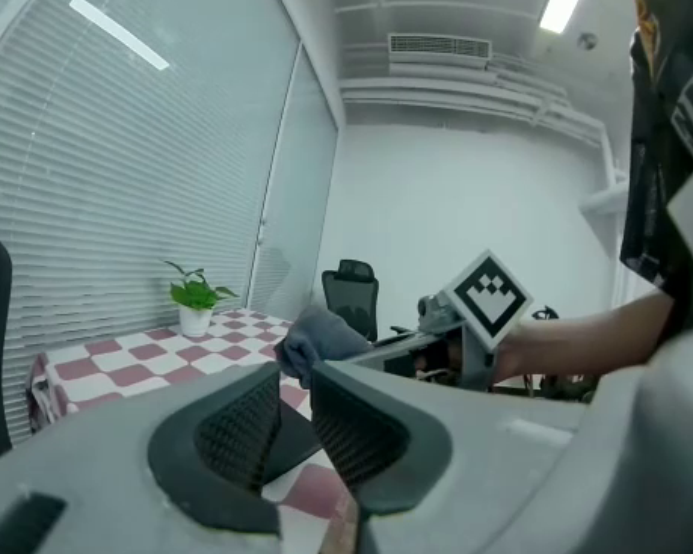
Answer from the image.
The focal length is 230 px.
1. Say the depth of pixel (248,453).
roughly 77 millimetres
2. What's the camera depth reading for pixel (123,243)?
roughly 411 millimetres
3. How far back from the lens is pixel (89,210)?
roughly 301 millimetres
4. distance from pixel (123,243) to pixel (441,264)?
roughly 2527 millimetres
5. the depth at pixel (441,264)?
roughly 2389 millimetres
6. Would you say pixel (344,264) or pixel (249,443) is farther from the camera?
pixel (344,264)
7. Please tell me the depth of pixel (237,335) as seen from the camera.
roughly 685 millimetres
